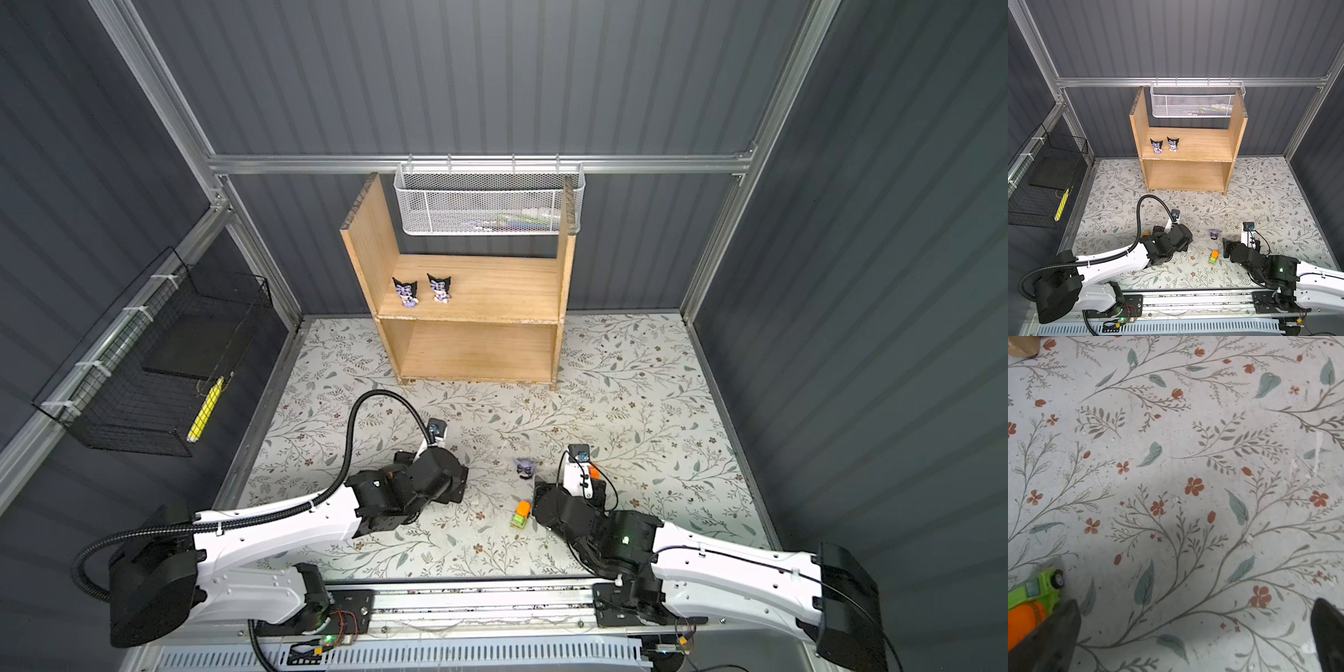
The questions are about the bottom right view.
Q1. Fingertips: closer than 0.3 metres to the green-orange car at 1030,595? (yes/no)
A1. Yes

